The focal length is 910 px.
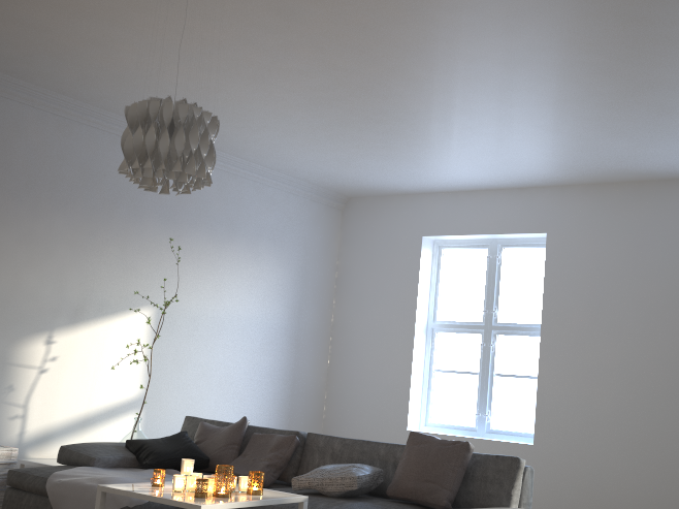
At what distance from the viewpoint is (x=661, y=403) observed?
660cm

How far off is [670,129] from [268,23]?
2.64 metres

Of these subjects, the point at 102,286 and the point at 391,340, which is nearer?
the point at 102,286

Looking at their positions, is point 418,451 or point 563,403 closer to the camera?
point 418,451

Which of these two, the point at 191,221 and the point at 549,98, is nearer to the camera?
the point at 549,98

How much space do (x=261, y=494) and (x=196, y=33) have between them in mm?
2354

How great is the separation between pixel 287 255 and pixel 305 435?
2.63 m

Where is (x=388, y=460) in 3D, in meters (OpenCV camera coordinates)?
(0.28, 1.19, 5.25)

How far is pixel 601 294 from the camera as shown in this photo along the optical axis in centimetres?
702

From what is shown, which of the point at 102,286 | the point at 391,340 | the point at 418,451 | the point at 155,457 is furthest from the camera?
the point at 391,340

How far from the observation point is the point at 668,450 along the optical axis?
6.52 m

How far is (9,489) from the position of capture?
17.3 feet

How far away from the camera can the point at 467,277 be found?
26.5 ft

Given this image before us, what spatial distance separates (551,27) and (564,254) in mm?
3300

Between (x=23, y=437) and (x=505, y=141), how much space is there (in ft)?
12.3

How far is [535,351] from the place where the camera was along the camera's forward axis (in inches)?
297

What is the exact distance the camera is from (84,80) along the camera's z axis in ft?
19.1

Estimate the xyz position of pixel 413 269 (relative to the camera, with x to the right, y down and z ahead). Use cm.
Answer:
(66, 14, 813)

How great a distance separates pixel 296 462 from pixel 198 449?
24.0 inches

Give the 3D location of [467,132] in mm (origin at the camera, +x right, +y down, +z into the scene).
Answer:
(863, -817, 6120)

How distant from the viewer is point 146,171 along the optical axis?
11.2ft

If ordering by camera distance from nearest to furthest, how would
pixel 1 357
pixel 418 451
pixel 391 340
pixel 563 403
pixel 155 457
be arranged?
pixel 418 451 < pixel 155 457 < pixel 1 357 < pixel 563 403 < pixel 391 340

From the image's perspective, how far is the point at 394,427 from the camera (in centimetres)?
797
